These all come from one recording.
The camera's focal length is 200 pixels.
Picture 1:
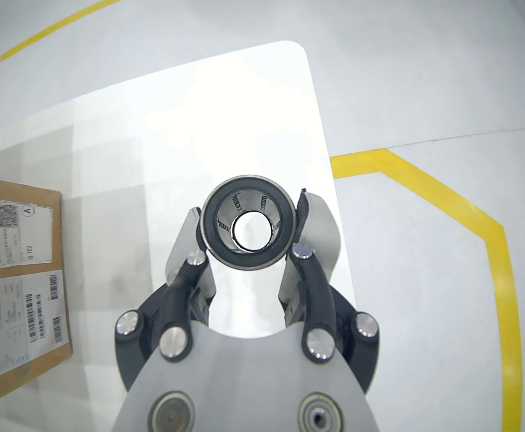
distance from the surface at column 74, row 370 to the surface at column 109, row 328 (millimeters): 91
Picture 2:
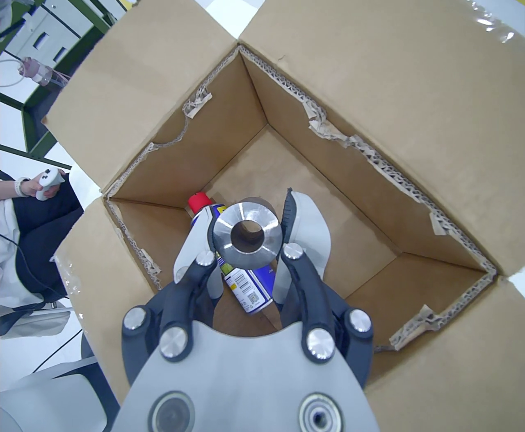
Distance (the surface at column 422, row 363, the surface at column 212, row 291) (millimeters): 161
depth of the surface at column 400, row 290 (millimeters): 198
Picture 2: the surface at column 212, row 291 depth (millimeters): 88
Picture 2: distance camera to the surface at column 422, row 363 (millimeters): 125
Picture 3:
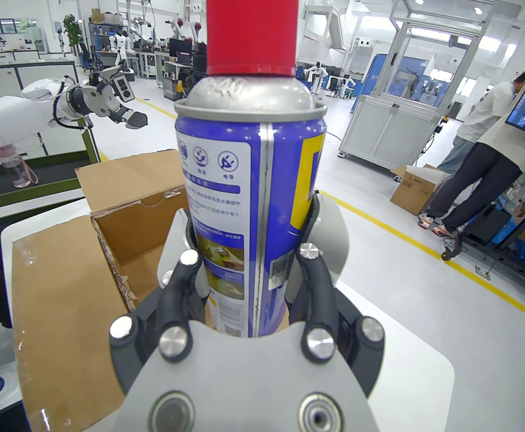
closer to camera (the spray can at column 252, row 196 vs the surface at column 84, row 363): spray can at column 252, row 196
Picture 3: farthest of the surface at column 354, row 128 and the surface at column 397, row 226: surface at column 354, row 128
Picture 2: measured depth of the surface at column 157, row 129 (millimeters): 209
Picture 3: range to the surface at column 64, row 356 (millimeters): 189
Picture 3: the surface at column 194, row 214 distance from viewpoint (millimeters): 90
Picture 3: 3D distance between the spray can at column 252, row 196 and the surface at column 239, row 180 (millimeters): 8
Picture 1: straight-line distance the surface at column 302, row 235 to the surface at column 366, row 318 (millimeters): 40
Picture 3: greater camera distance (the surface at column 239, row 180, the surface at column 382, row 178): surface at column 382, row 178
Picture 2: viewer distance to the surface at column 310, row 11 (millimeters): 153
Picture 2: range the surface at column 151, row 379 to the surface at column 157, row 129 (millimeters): 222
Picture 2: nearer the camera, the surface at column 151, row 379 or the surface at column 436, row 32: surface at column 151, row 379
